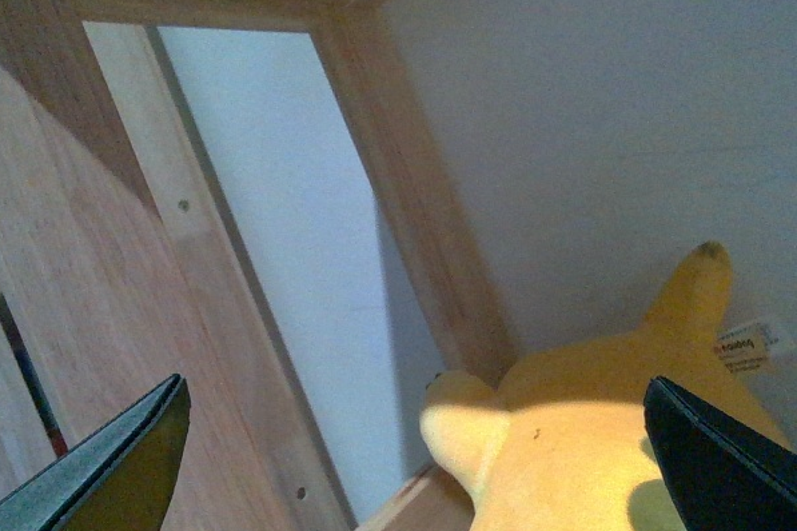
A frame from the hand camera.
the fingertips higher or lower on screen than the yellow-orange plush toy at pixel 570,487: higher
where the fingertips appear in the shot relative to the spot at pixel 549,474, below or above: above
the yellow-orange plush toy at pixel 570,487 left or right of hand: right
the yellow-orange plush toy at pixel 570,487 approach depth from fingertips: 4.0 cm
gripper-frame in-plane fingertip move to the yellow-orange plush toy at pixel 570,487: right by 5.8 cm, down by 7.6 cm
